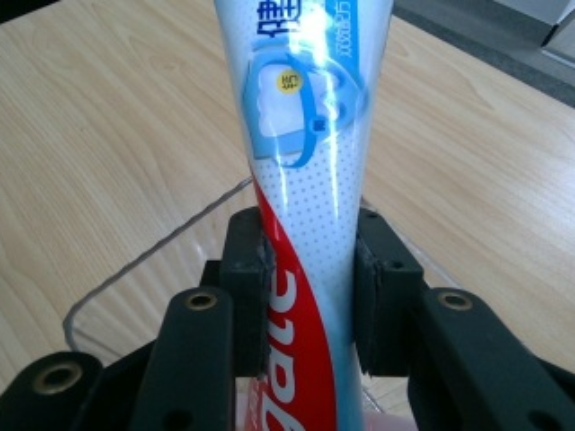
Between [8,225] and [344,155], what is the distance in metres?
0.251

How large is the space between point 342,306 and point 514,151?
0.261 m

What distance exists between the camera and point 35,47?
1.108 feet

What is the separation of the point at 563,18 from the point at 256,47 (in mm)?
1643

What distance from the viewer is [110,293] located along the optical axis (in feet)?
0.719

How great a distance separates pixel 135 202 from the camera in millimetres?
253

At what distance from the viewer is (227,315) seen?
0.066 m

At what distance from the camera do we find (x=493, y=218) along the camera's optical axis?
0.835ft

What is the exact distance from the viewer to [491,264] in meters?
0.237

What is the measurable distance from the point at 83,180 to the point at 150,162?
46 millimetres

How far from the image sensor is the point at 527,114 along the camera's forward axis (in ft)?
1.005

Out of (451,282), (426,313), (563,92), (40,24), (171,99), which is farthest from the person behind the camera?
(563,92)

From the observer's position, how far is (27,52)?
33.3 cm

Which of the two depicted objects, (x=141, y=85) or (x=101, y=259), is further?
(x=141, y=85)

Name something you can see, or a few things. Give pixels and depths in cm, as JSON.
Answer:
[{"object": "toothpaste tube", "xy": [306, 151], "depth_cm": 7.7}]

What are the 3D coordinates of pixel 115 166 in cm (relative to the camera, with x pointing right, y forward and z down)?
(-12.1, 26.8, -3.5)

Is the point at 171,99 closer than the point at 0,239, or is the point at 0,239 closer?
the point at 0,239

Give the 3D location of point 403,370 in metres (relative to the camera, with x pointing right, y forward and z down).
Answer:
(0.023, 0.078, 0.031)
